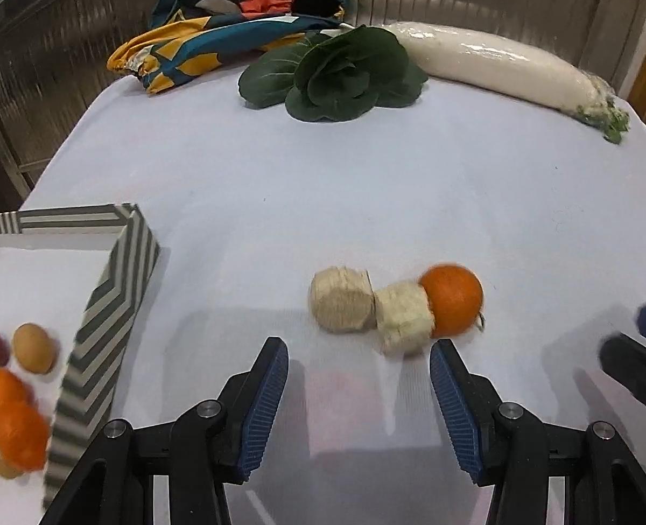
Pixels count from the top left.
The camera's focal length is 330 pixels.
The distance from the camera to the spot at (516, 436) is 6 cm.
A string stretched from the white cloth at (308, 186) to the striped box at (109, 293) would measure 13 cm.
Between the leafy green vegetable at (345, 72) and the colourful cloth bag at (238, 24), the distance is 16 cm.
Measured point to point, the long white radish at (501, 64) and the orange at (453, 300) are 31 cm apart.
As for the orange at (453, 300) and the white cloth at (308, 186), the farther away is the white cloth.
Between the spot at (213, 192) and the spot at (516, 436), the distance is 20 cm.
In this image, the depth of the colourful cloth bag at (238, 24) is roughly 30 cm.
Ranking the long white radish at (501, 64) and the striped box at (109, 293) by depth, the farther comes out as the long white radish.
